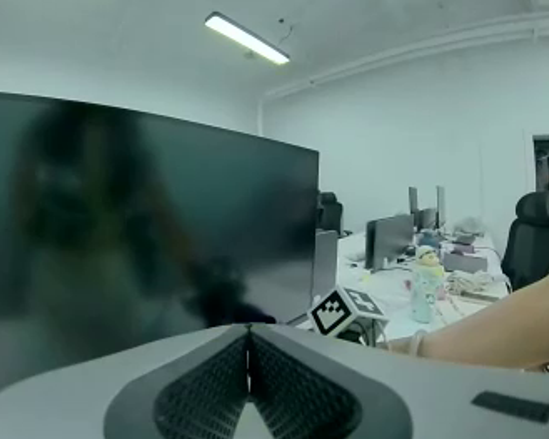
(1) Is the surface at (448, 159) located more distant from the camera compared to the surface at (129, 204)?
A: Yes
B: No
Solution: A
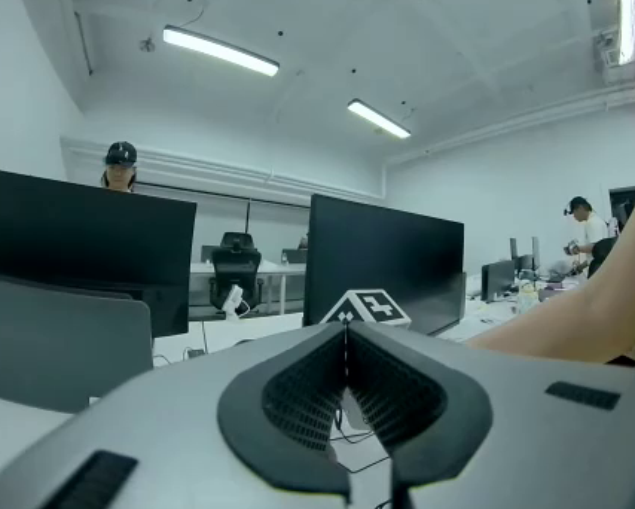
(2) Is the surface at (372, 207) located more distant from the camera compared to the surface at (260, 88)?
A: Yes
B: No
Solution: B
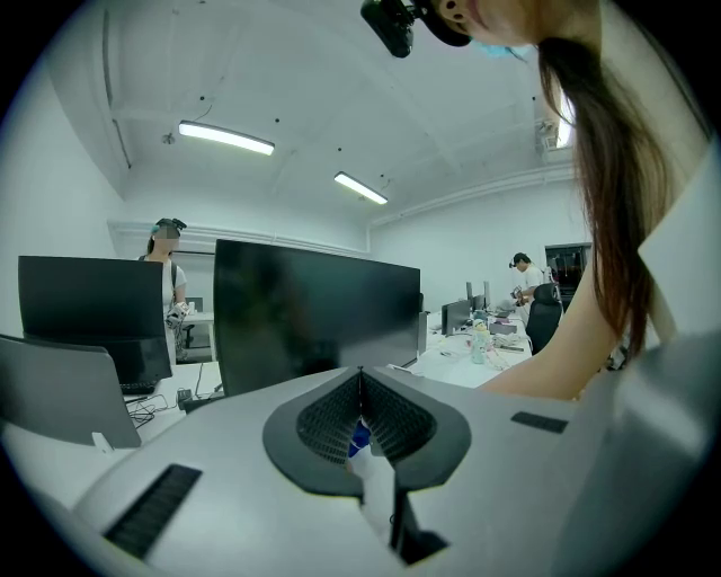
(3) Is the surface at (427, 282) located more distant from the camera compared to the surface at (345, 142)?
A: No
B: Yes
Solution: B
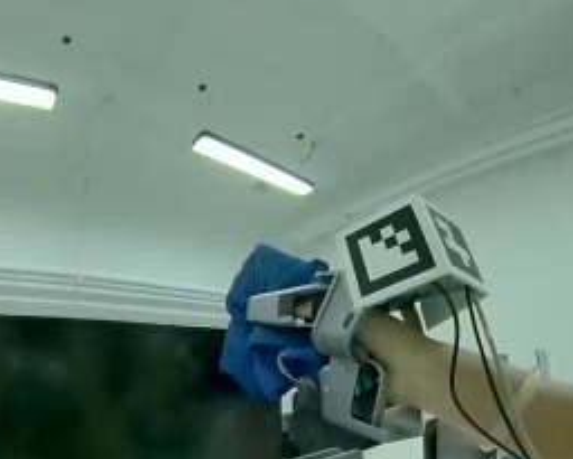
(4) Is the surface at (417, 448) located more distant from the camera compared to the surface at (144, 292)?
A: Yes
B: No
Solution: B
